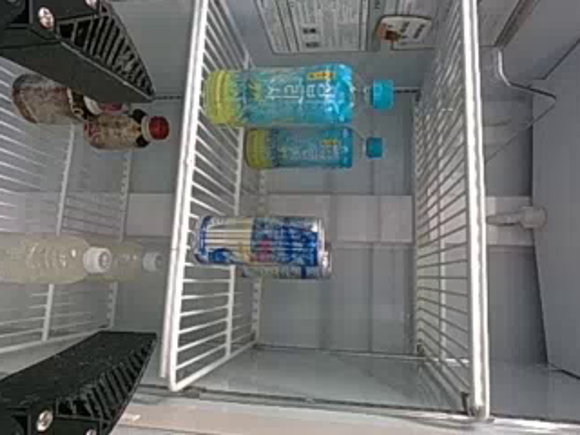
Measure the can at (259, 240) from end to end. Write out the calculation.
True size: about 13.2 cm
Edge pixels: (194, 239), (323, 241)
Apparent size = sqrt((323 - 194)^2 + (241 - 239)^2) = 129 px
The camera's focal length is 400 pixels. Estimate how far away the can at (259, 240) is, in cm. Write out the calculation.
Distance from the camera = focal length * true size / apparent size = 400 * 13.2 / 129 = 40.9 cm
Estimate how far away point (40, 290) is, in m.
0.680
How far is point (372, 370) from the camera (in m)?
0.539
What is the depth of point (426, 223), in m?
0.622
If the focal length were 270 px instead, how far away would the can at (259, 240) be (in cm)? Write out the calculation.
Distance from the camera = focal length * true size / apparent size = 270 * 13.2 / 129 = 27.6 cm
